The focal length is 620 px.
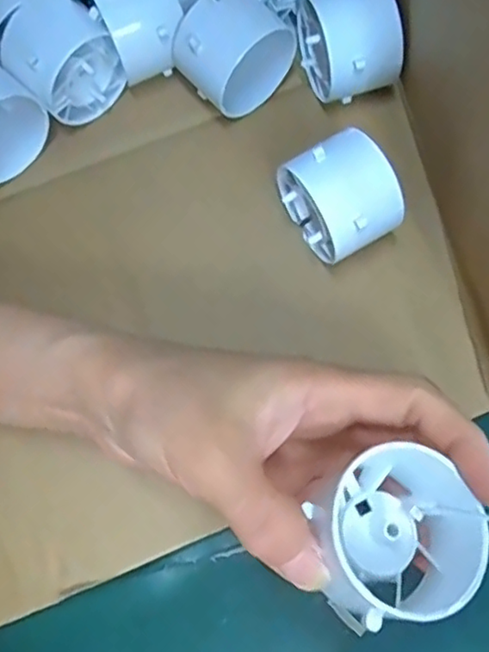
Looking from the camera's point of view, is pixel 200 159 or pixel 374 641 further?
pixel 200 159

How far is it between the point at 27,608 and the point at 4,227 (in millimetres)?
173

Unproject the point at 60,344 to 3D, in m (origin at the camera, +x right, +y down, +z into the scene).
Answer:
(-0.063, 0.006, 0.214)

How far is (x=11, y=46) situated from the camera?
0.922 feet

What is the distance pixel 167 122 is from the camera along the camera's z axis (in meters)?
0.32

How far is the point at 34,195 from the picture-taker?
30.9 cm

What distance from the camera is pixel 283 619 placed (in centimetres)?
26.9

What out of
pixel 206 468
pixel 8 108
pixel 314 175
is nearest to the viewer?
pixel 206 468

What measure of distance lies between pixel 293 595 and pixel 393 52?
0.808ft

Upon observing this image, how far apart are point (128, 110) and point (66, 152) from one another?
0.04 meters

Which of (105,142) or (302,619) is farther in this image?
(105,142)

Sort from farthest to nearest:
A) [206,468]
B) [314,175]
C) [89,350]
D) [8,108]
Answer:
[8,108]
[314,175]
[89,350]
[206,468]

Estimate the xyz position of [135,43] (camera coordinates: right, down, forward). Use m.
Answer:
(-0.051, -0.133, 0.289)

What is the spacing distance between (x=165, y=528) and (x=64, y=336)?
0.10 meters

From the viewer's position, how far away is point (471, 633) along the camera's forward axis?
265 mm

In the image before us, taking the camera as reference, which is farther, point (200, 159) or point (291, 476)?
point (200, 159)

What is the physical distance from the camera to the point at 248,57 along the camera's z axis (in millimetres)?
272

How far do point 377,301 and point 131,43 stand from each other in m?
0.17

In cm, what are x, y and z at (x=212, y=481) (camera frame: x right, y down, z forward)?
(-0.9, 4.6, 18.3)

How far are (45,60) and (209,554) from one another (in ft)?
0.75

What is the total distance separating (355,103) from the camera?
1.021 ft

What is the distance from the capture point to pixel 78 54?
274 mm

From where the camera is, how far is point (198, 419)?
0.19 metres
